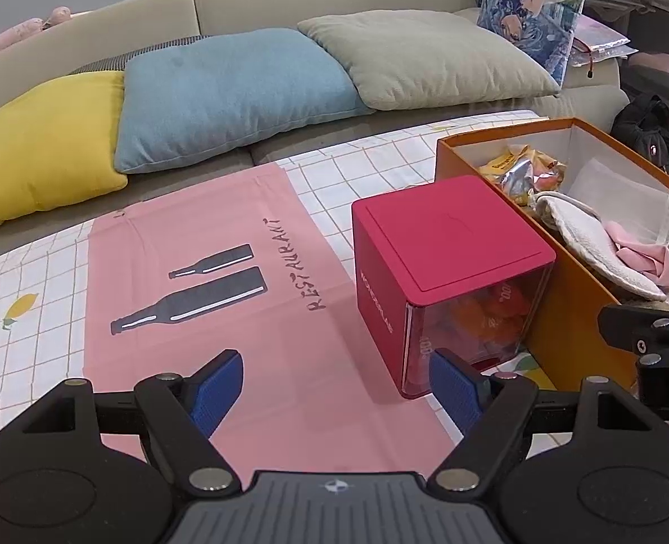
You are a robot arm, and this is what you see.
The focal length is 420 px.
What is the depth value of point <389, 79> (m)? Around 0.640 meters.
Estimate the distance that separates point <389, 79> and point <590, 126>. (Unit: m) Around 0.344 meters.
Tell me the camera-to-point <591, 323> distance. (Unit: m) Around 0.255 meters.
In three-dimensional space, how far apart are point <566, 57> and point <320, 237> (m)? Around 0.783 meters.
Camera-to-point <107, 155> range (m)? Around 0.567 meters.
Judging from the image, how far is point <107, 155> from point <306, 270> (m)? Around 0.390 meters.
